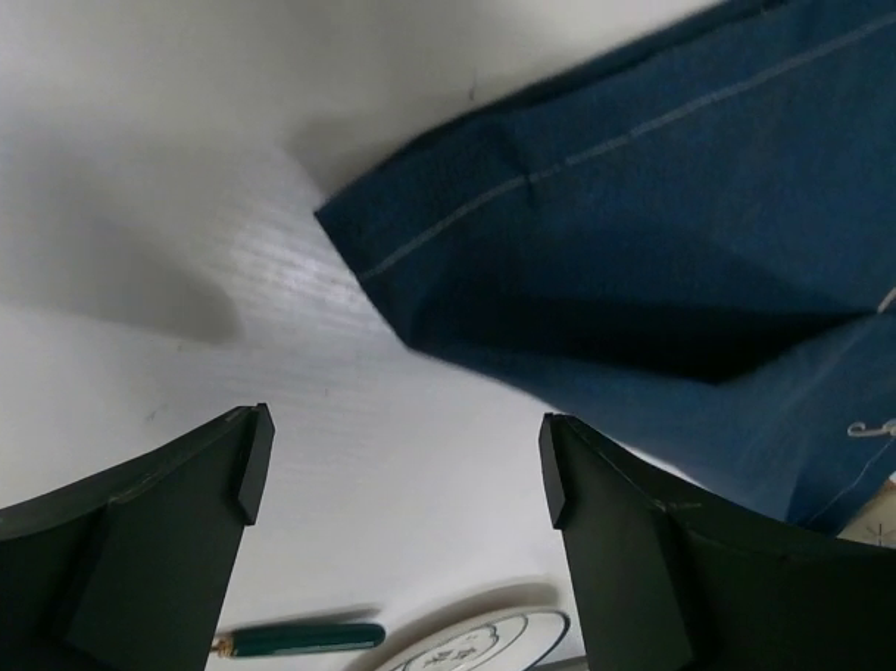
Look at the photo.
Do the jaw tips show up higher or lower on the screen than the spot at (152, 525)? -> higher
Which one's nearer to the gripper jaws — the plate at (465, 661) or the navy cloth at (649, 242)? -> navy cloth
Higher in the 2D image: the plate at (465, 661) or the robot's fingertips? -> the robot's fingertips
